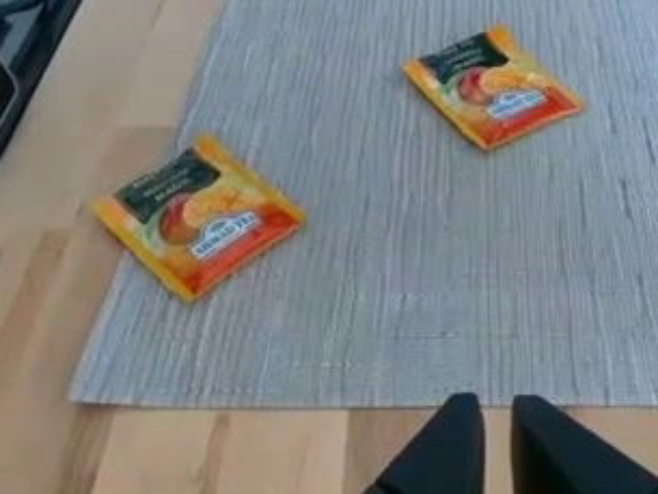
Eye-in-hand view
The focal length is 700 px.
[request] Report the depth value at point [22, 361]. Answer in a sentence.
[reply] The range from the camera to point [22, 361] is 29.6 cm.
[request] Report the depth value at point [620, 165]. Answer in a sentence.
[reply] The range from the camera to point [620, 165] is 31.8 cm.
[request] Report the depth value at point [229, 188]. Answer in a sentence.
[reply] The range from the camera to point [229, 188] is 33.5 cm.
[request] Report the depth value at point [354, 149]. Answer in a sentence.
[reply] The range from the camera to point [354, 149] is 34.8 cm.
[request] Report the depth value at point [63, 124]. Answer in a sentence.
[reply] The range from the camera to point [63, 124] is 38.9 cm.
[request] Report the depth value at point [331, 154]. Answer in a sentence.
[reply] The range from the camera to point [331, 154] is 34.8 cm.
